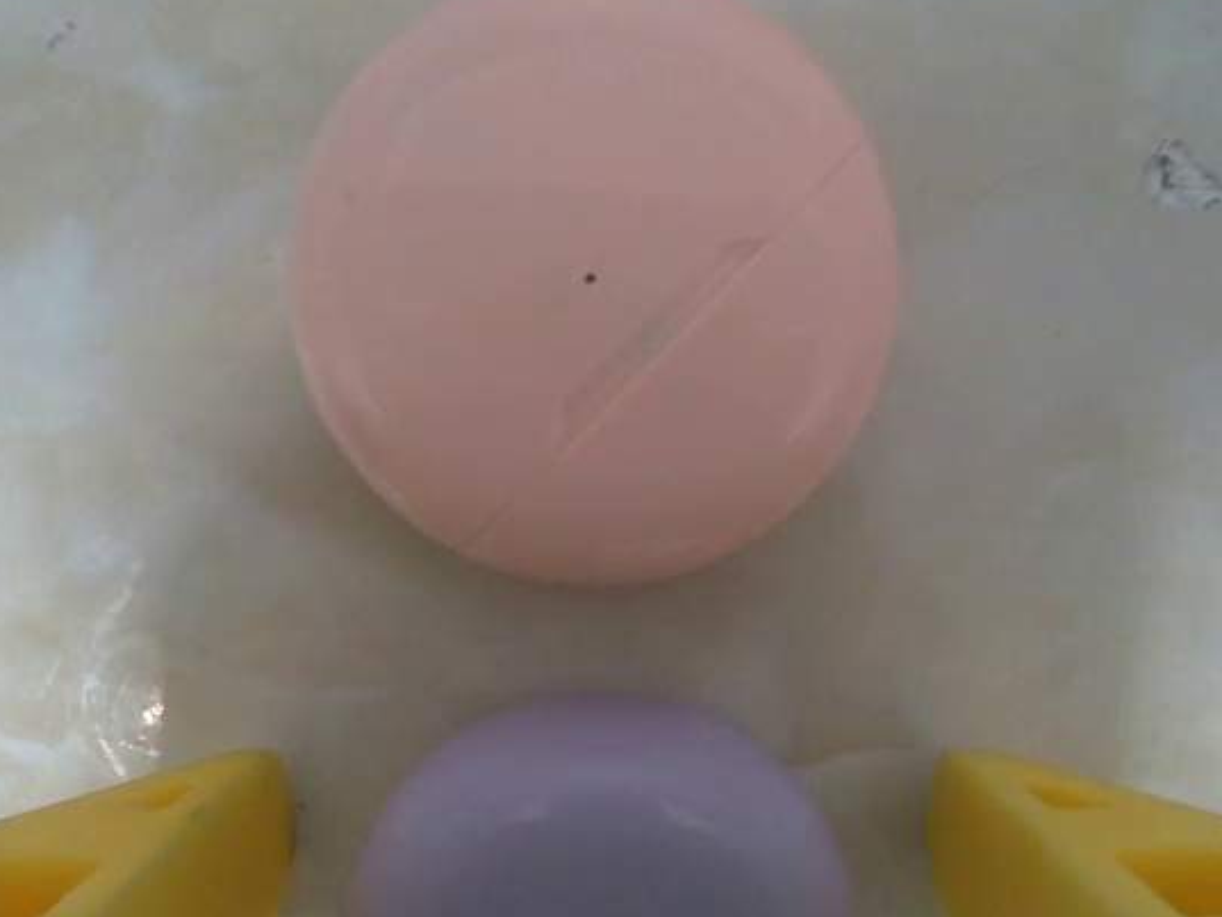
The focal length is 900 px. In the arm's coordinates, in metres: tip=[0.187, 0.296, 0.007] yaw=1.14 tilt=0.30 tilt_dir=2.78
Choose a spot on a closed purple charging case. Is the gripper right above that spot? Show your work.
Closed purple charging case: pixel (595, 861)
Where the gripper would land: (611, 796)
Error right in the image ~ -0.002 m
Error up in the image ~ 0.006 m, ignoring height (the point only appears below the landing spot because of the viewpoint)
Image right, in the arm's axes = (cos(yaw), sin(yaw)) = (cos(1.14), sin(1.14)) = (0.418, 0.909)
Image up, in the arm's axes = (-sin(yaw), cos(yaw)) = (-0.909, 0.418)
Move = error right * image right + error up * image up = -0.002 * (0.418, 0.909) + 0.006 * (-0.909, 0.418) = (-0.006, 0.001) m
New position = tip + move = (0.187, 0.296) + (-0.006, 0.001) = (0.181, 0.297) m
Distance to move = sqrt((-0.006)**2 + 0.001**2) = 0.006 m
Lined up (within 0.02 m)? 0.006 < 0.02, so yes
